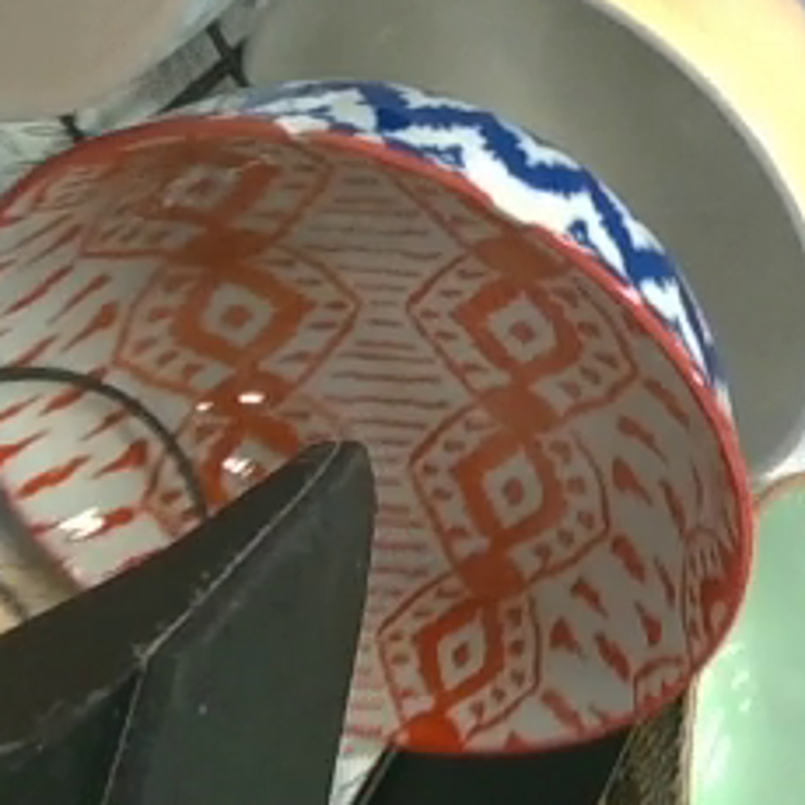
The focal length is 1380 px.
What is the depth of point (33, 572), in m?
0.228
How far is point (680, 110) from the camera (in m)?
0.197
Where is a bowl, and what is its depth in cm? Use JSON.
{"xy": [327, 260], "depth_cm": 22.9}
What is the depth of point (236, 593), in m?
0.101
